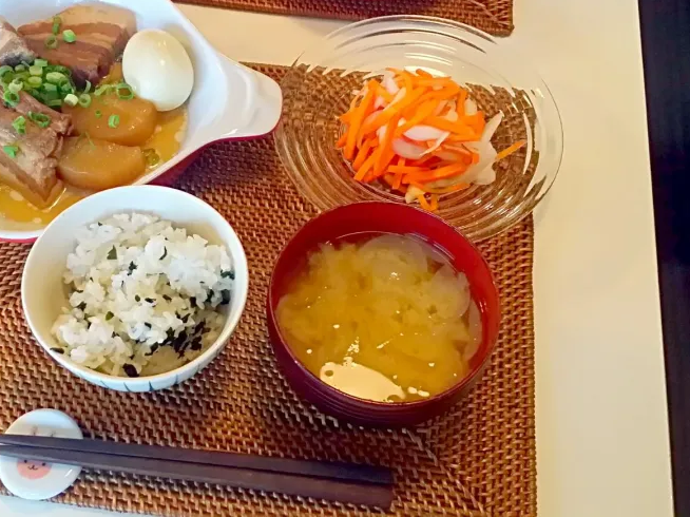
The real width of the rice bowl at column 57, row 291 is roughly 111mm.
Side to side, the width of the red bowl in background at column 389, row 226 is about 108mm.
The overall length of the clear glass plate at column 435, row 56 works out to 164mm.
